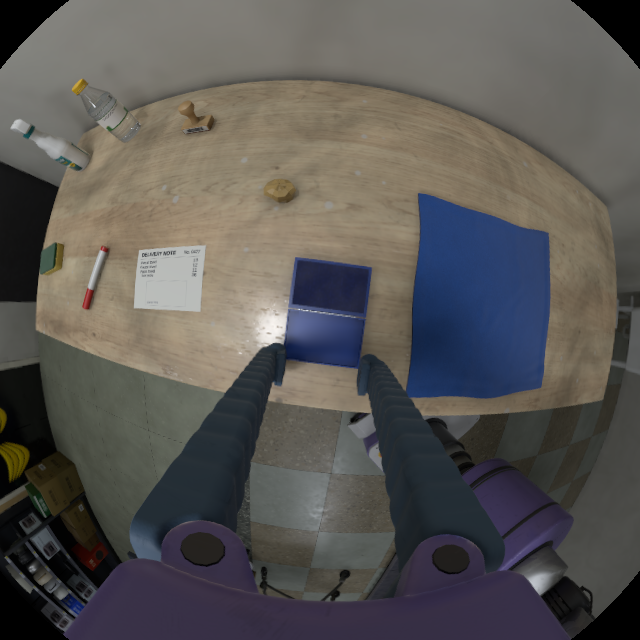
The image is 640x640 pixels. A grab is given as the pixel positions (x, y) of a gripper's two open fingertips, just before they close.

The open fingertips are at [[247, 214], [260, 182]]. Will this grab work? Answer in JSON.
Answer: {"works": false, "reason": "misses"}

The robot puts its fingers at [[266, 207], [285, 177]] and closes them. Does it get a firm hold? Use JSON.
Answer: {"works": true}

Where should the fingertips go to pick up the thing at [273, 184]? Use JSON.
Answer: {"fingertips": [[275, 216], [293, 174]]}

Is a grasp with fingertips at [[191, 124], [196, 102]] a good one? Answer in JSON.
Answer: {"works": true}

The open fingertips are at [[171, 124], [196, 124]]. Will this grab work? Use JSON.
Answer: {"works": false, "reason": "slips"}

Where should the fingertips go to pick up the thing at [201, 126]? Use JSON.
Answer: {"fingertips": [[179, 117], [200, 113]]}

